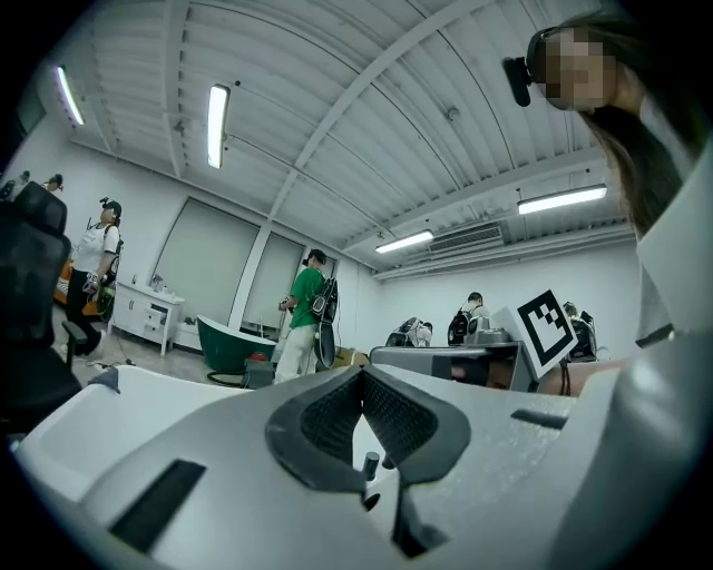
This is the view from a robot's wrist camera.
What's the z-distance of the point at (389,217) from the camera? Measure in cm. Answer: 281 cm.
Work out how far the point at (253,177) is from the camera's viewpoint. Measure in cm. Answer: 222 cm.
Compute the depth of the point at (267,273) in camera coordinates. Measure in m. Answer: 3.13 m.
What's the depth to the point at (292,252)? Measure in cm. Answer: 349 cm.
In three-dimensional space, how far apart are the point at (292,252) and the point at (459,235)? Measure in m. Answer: 3.30 m.
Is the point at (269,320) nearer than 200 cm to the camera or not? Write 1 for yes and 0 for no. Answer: 0
